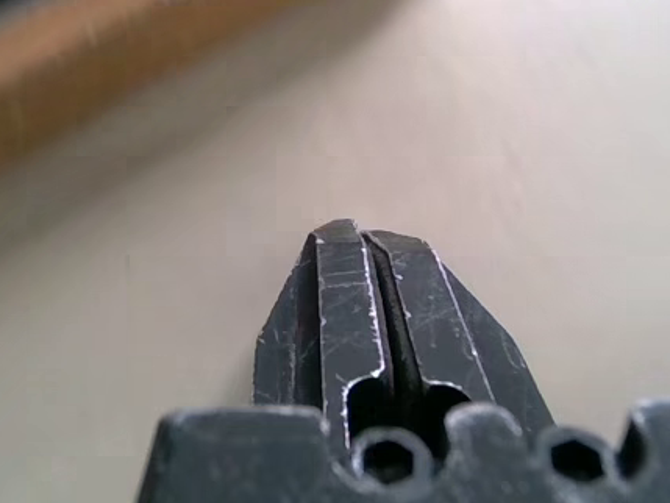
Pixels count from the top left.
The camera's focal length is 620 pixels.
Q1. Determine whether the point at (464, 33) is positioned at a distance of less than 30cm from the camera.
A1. Yes

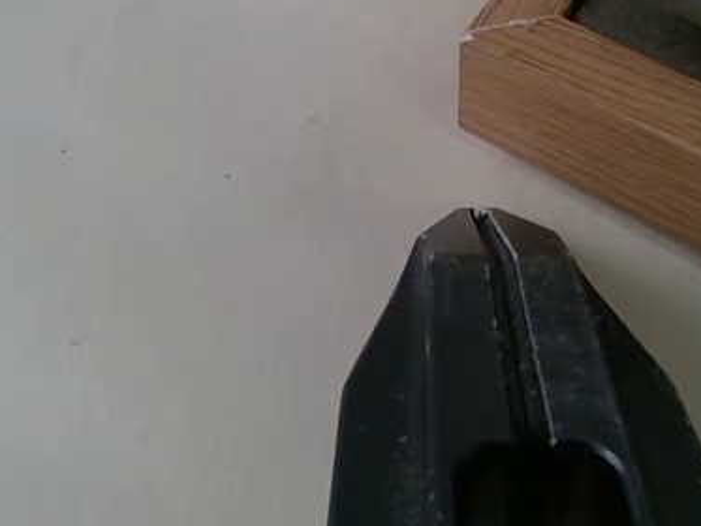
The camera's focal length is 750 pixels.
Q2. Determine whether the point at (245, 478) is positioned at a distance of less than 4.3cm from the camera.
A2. No

